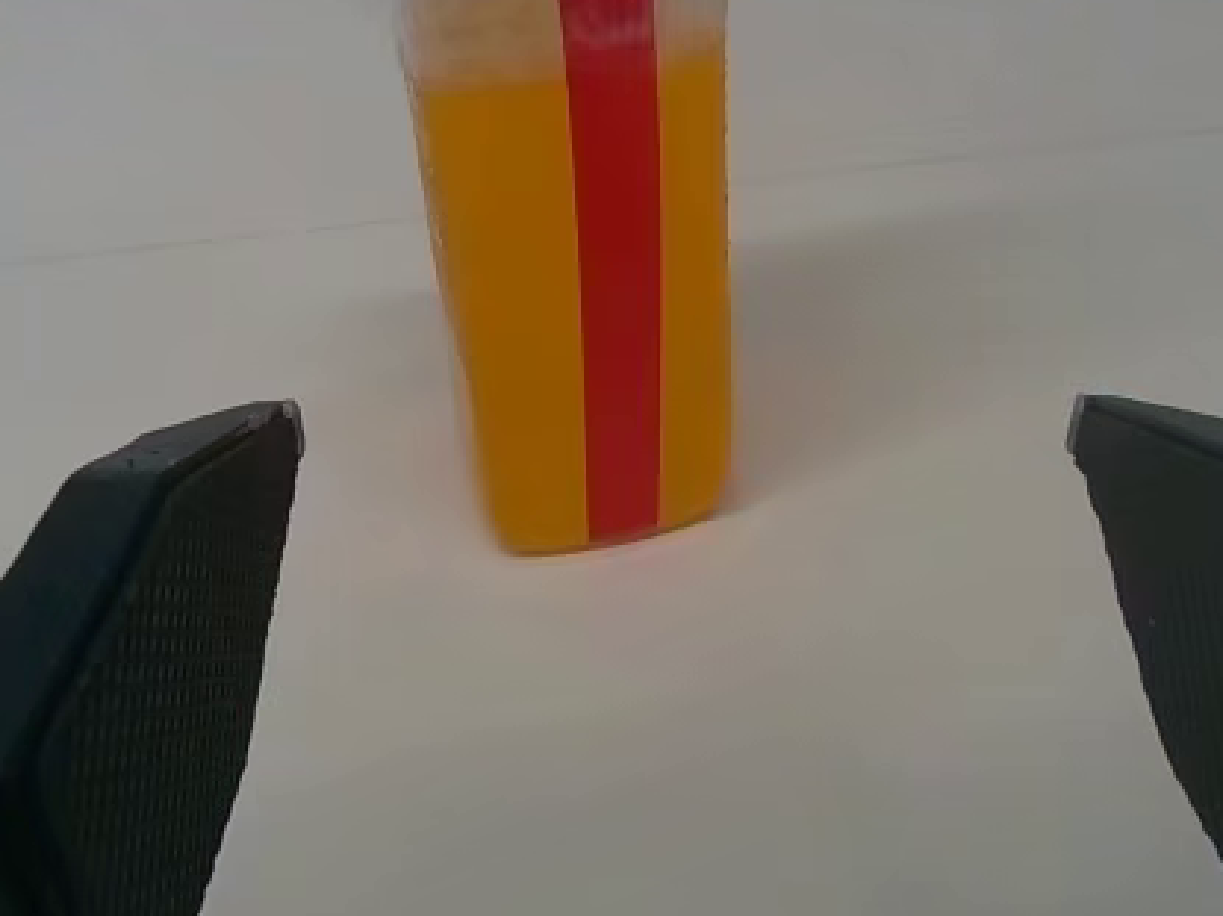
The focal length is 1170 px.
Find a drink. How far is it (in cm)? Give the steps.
Position in the image: (546, 290)
Edges: (409, 91), (727, 79)
Size in the image = √((727 - 409)² + (91 - 79)²) = 318 px
Physical size ≈ 4.5 cm
Depth = focal length · physical size / size in the image = 1170 · 4.5 / 318 = 16.6 cm
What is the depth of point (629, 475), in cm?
19.3
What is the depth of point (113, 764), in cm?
6.4
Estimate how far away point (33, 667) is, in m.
0.061
